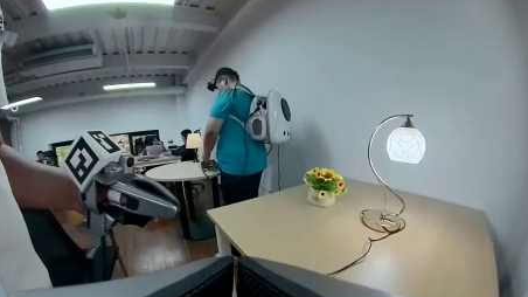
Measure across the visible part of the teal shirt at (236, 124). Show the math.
Actual size: about 58.8 cm
Endpoints: (232, 90), (243, 175)
Apparent size = sqrt((243 - 232)^2 + (175 - 90)^2) = 86 px
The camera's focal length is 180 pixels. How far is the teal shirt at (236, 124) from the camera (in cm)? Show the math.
Distance = focal length * actual size / apparent size = 180 * 58.8 / 86 = 123.1 cm
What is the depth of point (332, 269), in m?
0.382
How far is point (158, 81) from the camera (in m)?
4.326
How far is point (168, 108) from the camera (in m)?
4.623
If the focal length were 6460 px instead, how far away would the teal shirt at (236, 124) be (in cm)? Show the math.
Distance = focal length * actual size / apparent size = 6460 * 58.8 / 86 = 4416.8 cm
